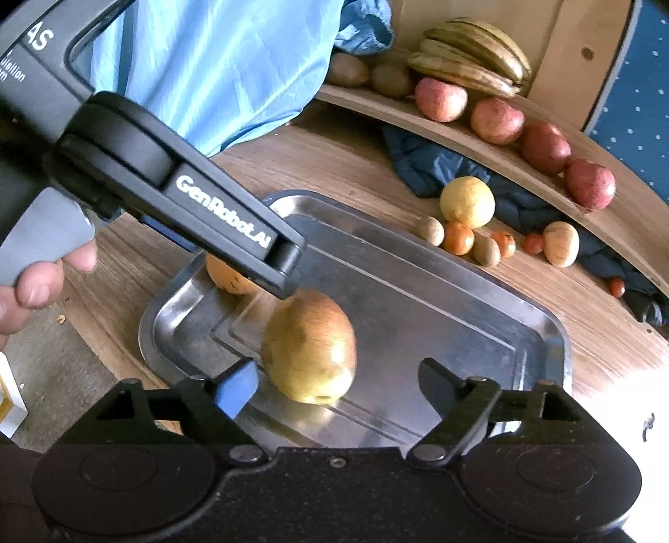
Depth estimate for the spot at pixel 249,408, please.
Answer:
Around 17.1 centimetres.
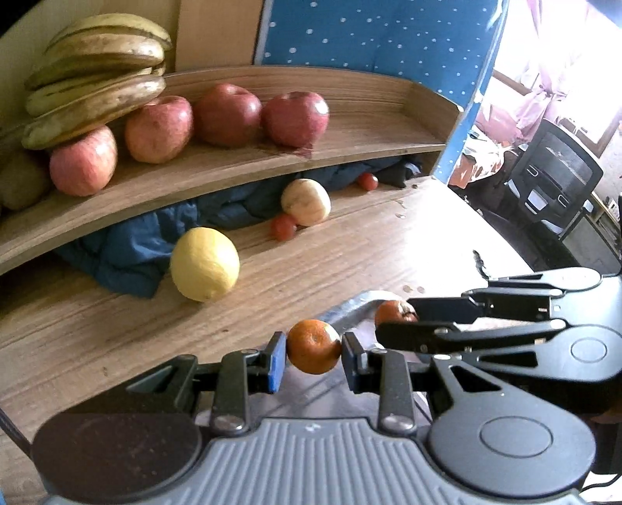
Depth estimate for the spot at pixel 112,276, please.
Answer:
Around 20.4 centimetres.
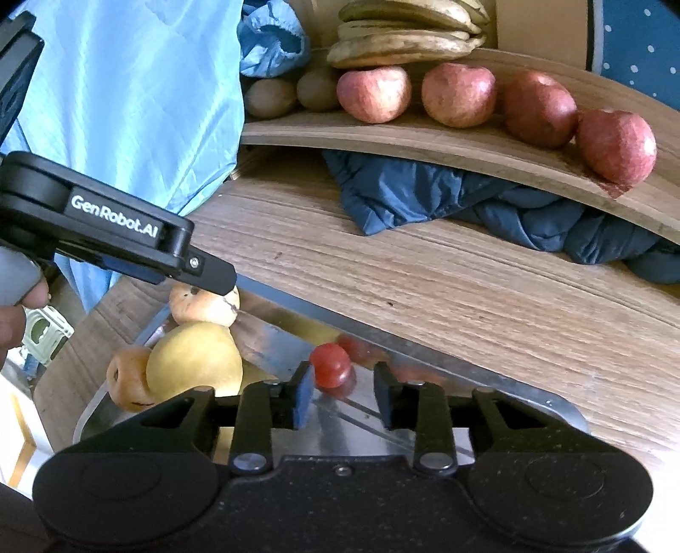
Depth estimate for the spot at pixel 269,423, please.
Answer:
Around 7.1 centimetres.
